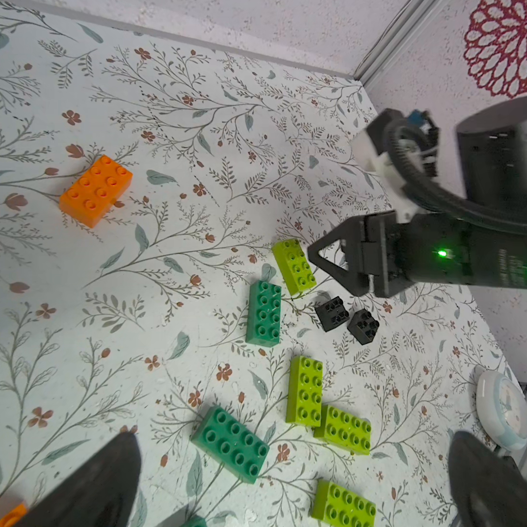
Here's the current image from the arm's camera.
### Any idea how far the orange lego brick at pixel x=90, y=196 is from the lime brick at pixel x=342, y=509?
The Euclidean distance from the orange lego brick at pixel x=90, y=196 to the lime brick at pixel x=342, y=509 measures 0.369 m.

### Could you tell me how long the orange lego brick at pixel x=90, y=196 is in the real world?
The longest side of the orange lego brick at pixel x=90, y=196 is approximately 0.066 m.

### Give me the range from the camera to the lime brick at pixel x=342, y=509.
The photo places the lime brick at pixel x=342, y=509 at a depth of 0.319 m.

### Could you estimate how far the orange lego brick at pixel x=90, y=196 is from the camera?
Judging by eye, the orange lego brick at pixel x=90, y=196 is 0.301 m from the camera.

